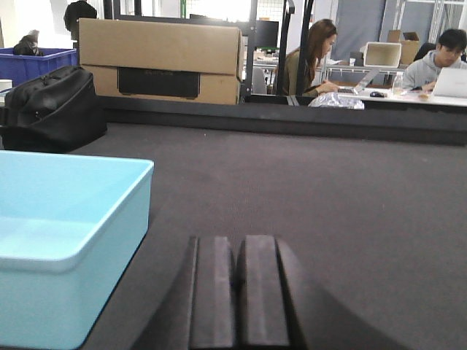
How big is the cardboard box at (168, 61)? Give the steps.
True size ≈ 48.7 cm
Edges: (79, 56), (242, 66)
Size in the image = √((242 − 79)² + (66 − 56)²) = 163 px
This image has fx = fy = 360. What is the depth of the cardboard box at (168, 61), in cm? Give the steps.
Depth = focal length × true size / size in the image = 360 × 48.7 / 163 = 107.6 cm
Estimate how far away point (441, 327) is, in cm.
36.1
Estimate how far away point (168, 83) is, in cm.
111.6
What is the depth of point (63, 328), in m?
0.297
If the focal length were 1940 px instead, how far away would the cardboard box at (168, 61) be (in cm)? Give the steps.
Depth = focal length × true size / size in the image = 1940 × 48.7 / 163 = 579.6 cm
